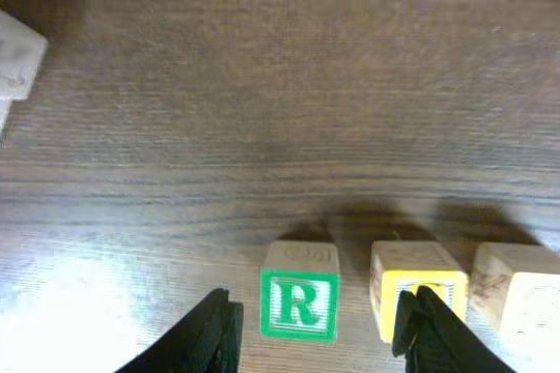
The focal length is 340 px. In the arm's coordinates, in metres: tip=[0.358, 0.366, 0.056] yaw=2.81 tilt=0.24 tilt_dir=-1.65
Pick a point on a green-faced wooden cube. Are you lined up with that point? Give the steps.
Green-faced wooden cube: pixel (301, 265)
Where the gripper would land: (306, 254)
Gap right in the picture ≈ -0.002 m
Gap up in the picture ≈ -0.004 m
Picture right, in the arm's axes = (cos(yaw), sin(yaw)) = (cos(2.81), sin(2.81)) = (-0.946, 0.326)
Picture up, in the arm's axes = (-sin(yaw), cos(yaw)) = (-0.326, -0.946)
Move = gap right × picture right + gap up × picture up = -0.002 × (-0.946, 0.326) + (-0.004) × (-0.326, -0.946) = (0.003, 0.003) m
Target = tip + move = (0.358, 0.366) + (0.003, 0.003) = (0.361, 0.369) m
Length of the move = √(0.003² + 0.003²) = 0.004 m
Lined up (within 0.02 m)? 0.004 < 0.02, so yes
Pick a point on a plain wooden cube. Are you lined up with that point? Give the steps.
Plain wooden cube: pixel (536, 295)
Where the gripper would land: (306, 254)
Gap right in the picture ≈ 0.086 m
Gap up in the picture ≈ -0.012 m
Picture right, in the arm's axes = (cos(yaw), sin(yaw)) = (cos(2.81), sin(2.81)) = (-0.946, 0.326)
Picture up, in the arm's axes = (-sin(yaw), cos(yaw)) = (-0.326, -0.946)
Move = gap right × picture right + gap up × picture up = 0.086 × (-0.946, 0.326) + (-0.012) × (-0.326, -0.946) = (-0.077, 0.039) m
Target = tip + move = (0.358, 0.366) + (-0.077, 0.039) = (0.281, 0.405) m
Length of the move = √((-0.077)² + 0.039²) = 0.086 m
Lined up (within 0.02 m)? 0.086 ≥ 0.02, so no
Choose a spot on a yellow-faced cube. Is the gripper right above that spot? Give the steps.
Yellow-faced cube: pixel (412, 263)
Where the gripper would land: (306, 254)
Gap right in the picture ≈ 0.041 m
Gap up in the picture ≈ -0.003 m
Picture right, in the arm's axes = (cos(yaw), sin(yaw)) = (cos(2.81), sin(2.81)) = (-0.946, 0.326)
Picture up, in the arm's axes = (-sin(yaw), cos(yaw)) = (-0.326, -0.946)
Move = gap right × picture right + gap up × picture up = 0.041 × (-0.946, 0.326) + (-0.003) × (-0.326, -0.946) = (-0.038, 0.016) m
Target = tip + move = (0.358, 0.366) + (-0.038, 0.016) = (0.320, 0.382) m
Length of the move = √((-0.038)² + 0.016²) = 0.041 m
Lined up (within 0.02 m)? 0.041 ≥ 0.02, so no
